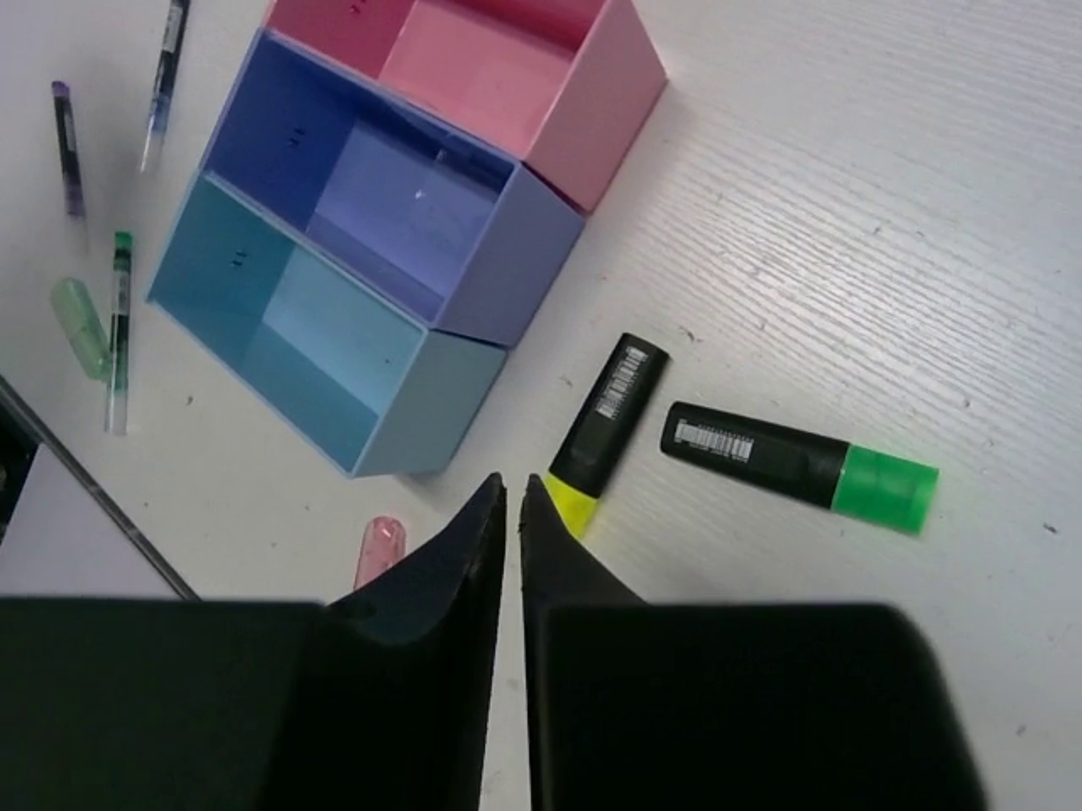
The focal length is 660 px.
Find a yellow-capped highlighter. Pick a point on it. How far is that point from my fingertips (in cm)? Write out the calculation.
Where the fingertips would meet: pixel (513, 489), depth ≈ 14.9 cm
Yellow-capped highlighter: pixel (602, 429), depth ≈ 29.5 cm
Forward = object depth - fingertip depth = 29.5 - 14.9 = 14.6 cm
Right of the fingertips ≈ 3.3 cm
Down from the fingertips ≈ -1.0 cm
Straight-line distance = √(forward² + right² + down²) = √(14.6² + 3.3² + (-1.0)²) = 15.0 cm
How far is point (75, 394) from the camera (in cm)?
48.6
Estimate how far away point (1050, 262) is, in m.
0.24
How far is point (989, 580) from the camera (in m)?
0.24
